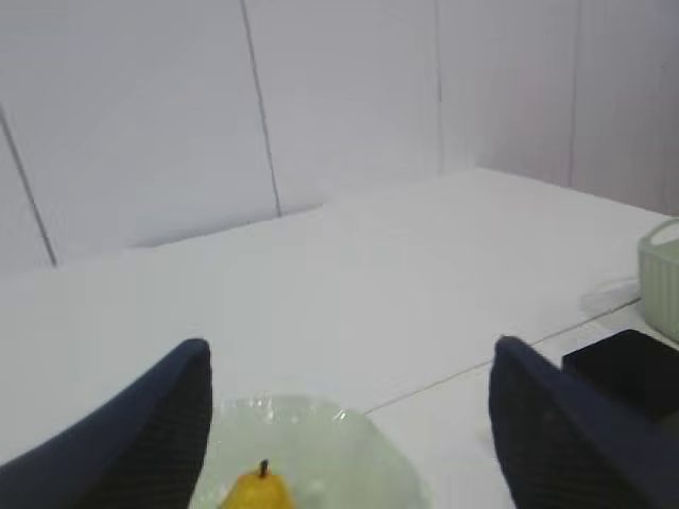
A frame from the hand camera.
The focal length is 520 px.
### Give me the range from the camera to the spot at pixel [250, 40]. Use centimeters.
The spot at pixel [250, 40] sits about 93.3 cm away.

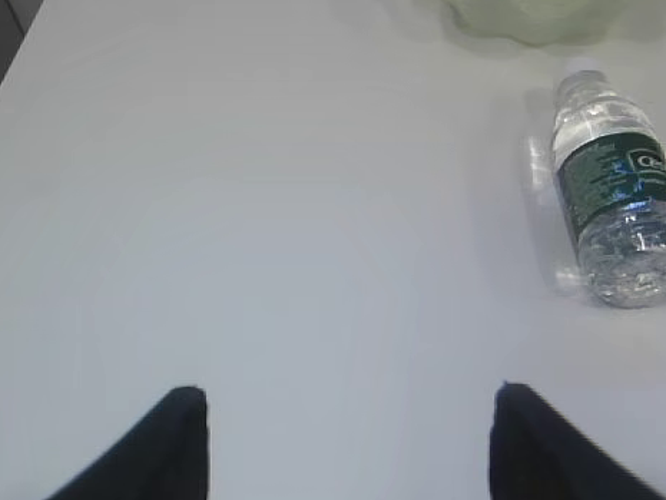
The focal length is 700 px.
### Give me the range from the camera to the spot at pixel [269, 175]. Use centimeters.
The spot at pixel [269, 175] sits about 47.8 cm away.

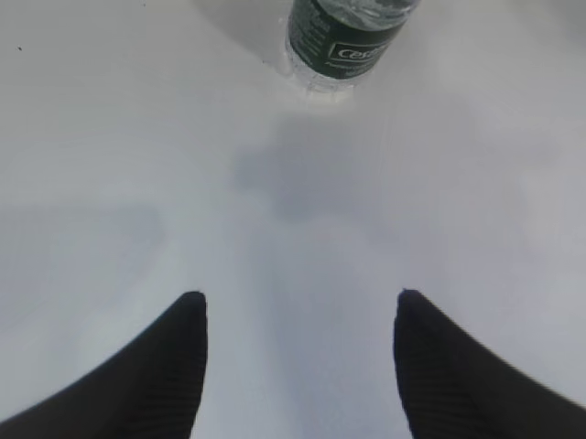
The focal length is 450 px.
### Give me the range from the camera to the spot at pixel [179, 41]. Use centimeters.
The spot at pixel [179, 41] sits about 24.8 cm away.

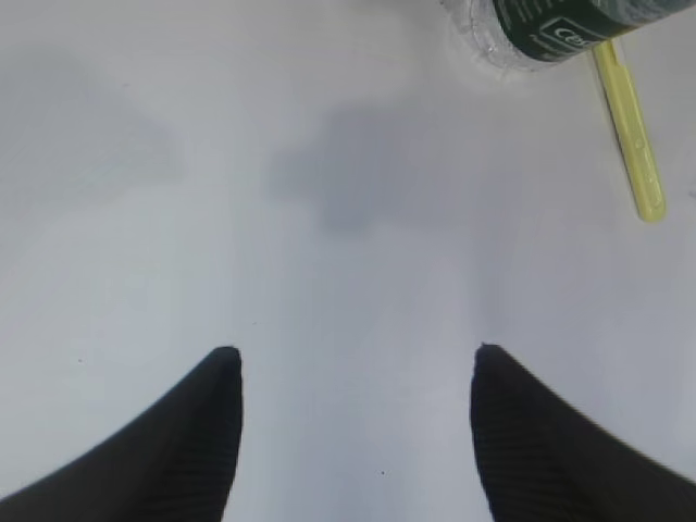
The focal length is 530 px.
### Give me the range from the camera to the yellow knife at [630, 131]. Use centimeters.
The yellow knife at [630, 131] sits about 29.0 cm away.

